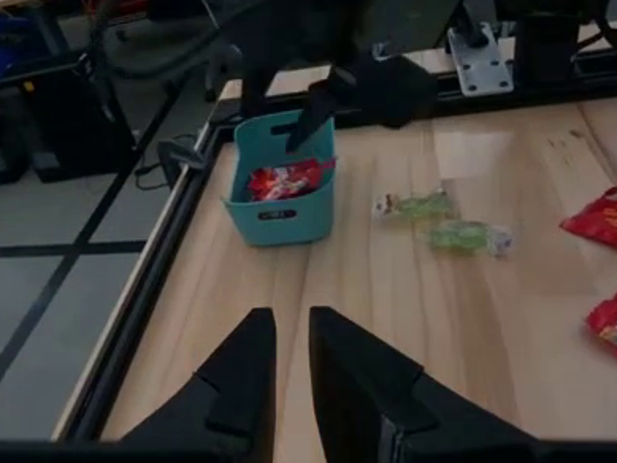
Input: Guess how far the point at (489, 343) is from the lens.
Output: 363 millimetres.
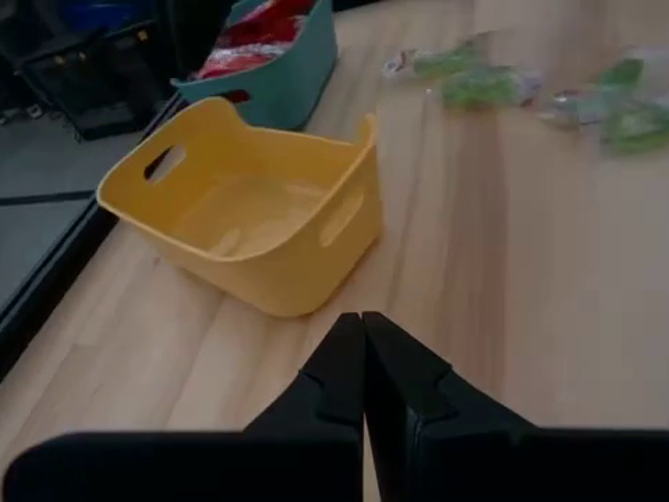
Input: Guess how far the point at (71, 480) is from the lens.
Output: 35 millimetres.
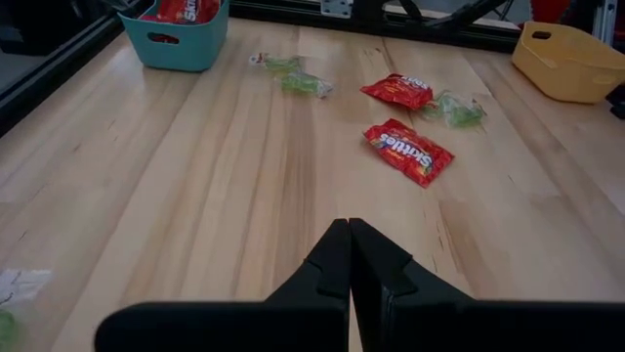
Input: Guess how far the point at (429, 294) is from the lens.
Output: 59 millimetres.
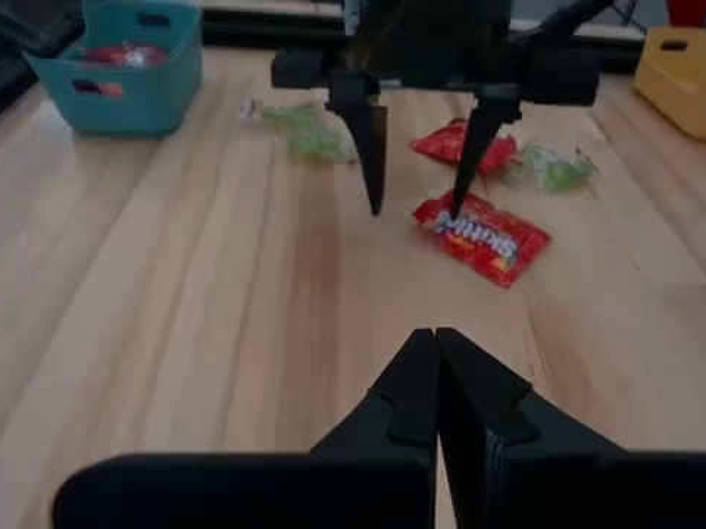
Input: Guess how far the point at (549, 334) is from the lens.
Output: 261 millimetres.
